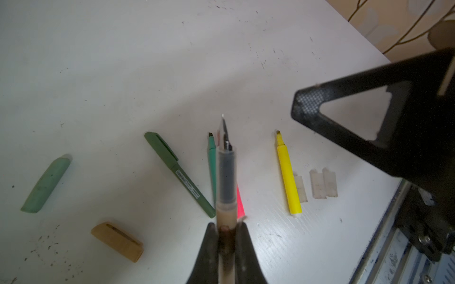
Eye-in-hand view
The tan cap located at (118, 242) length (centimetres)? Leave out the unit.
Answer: 5.7
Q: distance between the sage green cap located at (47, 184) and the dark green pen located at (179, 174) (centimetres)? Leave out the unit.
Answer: 14.0
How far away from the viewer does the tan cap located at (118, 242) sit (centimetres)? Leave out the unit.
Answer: 17.0
